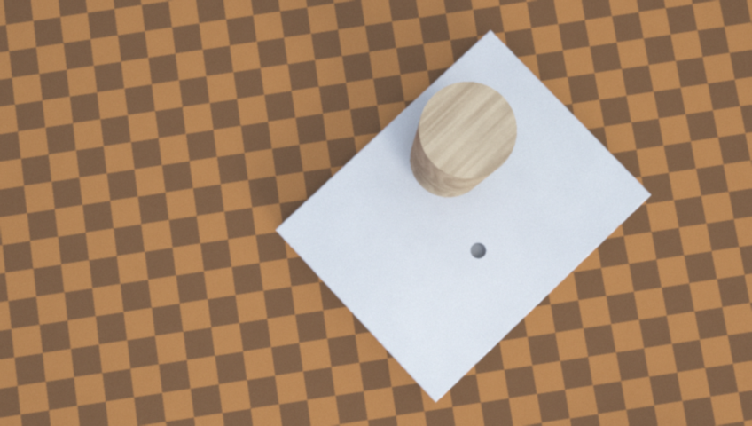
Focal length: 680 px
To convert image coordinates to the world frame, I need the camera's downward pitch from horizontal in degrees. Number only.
86
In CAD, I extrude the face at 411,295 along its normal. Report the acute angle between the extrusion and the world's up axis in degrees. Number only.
0
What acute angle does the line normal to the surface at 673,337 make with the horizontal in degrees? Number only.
90
